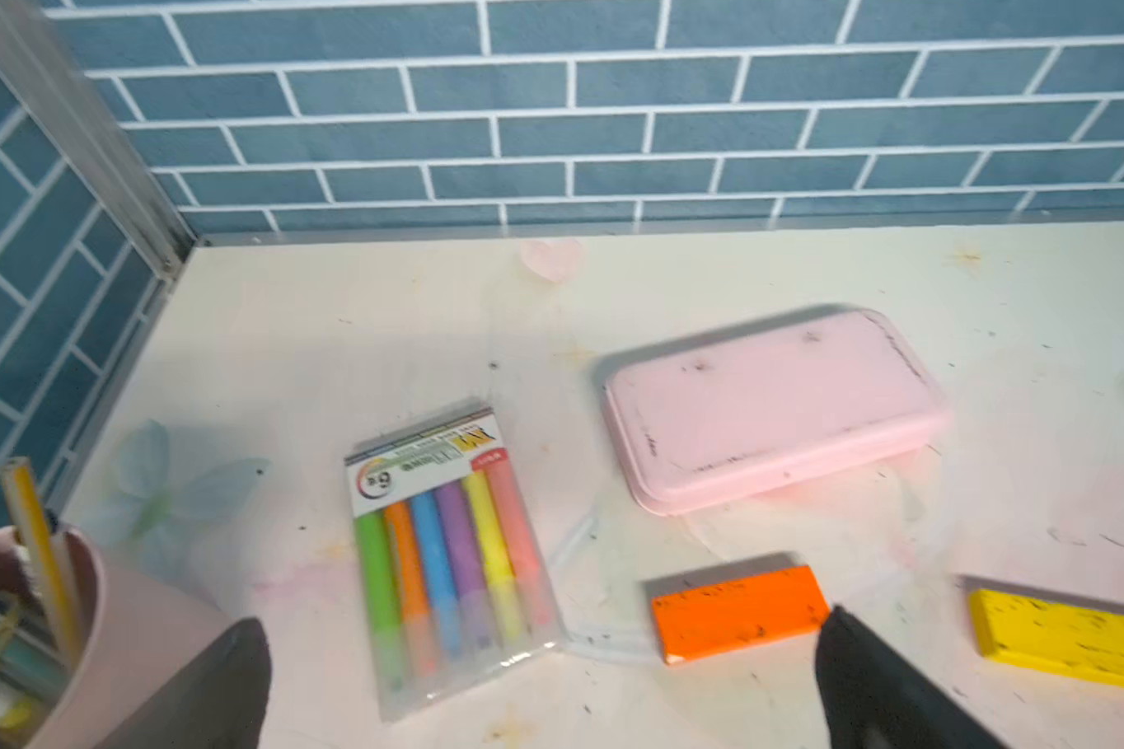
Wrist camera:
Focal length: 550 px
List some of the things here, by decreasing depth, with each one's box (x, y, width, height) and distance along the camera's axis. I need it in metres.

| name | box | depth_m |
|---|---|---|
| pink pencil case | [605, 310, 347, 205] | 0.333 |
| colored marker pack | [345, 410, 218, 311] | 0.302 |
| colored pencil | [461, 471, 66, 175] | 0.300 |
| orange rectangular block | [652, 566, 177, 98] | 0.287 |

